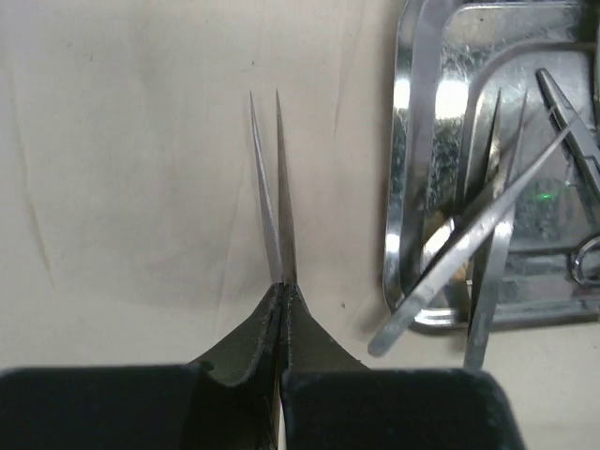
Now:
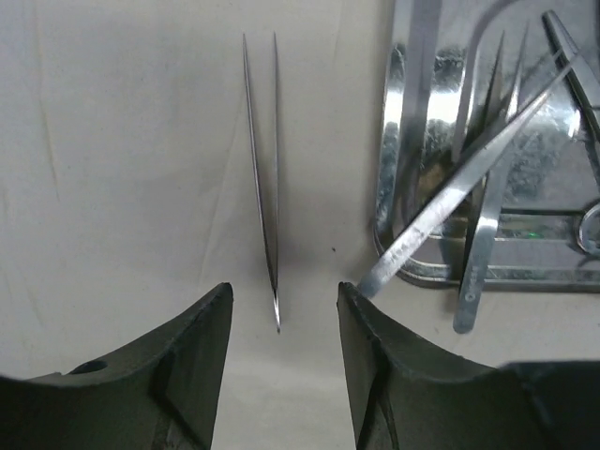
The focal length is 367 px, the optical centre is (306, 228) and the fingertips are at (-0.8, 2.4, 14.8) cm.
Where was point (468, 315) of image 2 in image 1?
[477, 357]
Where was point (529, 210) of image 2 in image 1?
[528, 252]
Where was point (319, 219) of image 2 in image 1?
[328, 280]
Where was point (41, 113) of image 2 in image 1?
[28, 206]
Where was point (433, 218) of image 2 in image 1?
[442, 276]
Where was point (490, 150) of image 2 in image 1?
[493, 211]
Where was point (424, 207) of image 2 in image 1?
[432, 265]
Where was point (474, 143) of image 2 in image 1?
[477, 201]
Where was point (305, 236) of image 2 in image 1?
[315, 297]
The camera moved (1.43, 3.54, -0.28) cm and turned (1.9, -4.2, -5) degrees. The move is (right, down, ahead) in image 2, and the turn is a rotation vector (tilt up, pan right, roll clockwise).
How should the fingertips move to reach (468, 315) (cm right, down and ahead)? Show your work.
Match in image 1: (477, 357)
Lens distortion: small
With the camera's turn undone = (477, 357) rotated by (-1.9, 4.2, 5) degrees = (500, 392)
Shift in y = 392 − 315 = 77 px
Pixels from centre = 392 − 228 = 164 px
Depth = (focal length × move down − pixels from centre × move ahead) / shift = (367 × 3.54 − 164 × (-0.28)) / 77 = (1299.18 − (-45.92)) / 77 = 1345.1 / 77 = 17.5 cm
Right of the camera = (x − centre x) × depth / focal length = (468 − 306) × 17.5 / 367 = 7.7 cm
Down from the camera = (y − centre y) × depth / focal length = (315 − 228) × 17.5 / 367 = 4.1 cm
Offset = (right, down, depth) − fingertips = (7.7, 4.1, 17.5) − (-0.8, 2.4, 14.8) = (8.5, 1.7, 2.7) cm
Between the fingers? no
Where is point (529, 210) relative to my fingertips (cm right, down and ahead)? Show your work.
Match in image 1: (528, 252)
Lens distortion: small
With the camera's turn undone = (528, 252) rotated by (-1.9, 4.2, 5) degrees = (564, 287)
Shift in y = 287 − 210 = 77 px
Pixels from centre = 287 − 228 = 59 px
Depth = (focal length × move down − pixels from centre × move ahead) / shift = (367 × 3.54 − 59 × (-0.28)) / 77 = (1299.18 − (-16.52)) / 77 = 1315.7 / 77 = 17.1 cm
Right of the camera = (x − centre x) × depth / focal length = (529 − 306) × 17.1 / 367 = 10.4 cm
Down from the camera = (y − centre y) × depth / focal length = (210 − 228) × 17.1 / 367 = -0.8 cm
Offset = (right, down, depth) − fingertips = (10.4, -0.8, 17.1) − (-0.8, 2.4, 14.8) = (11.2, -3.2, 2.3) cm
Between the fingers? no
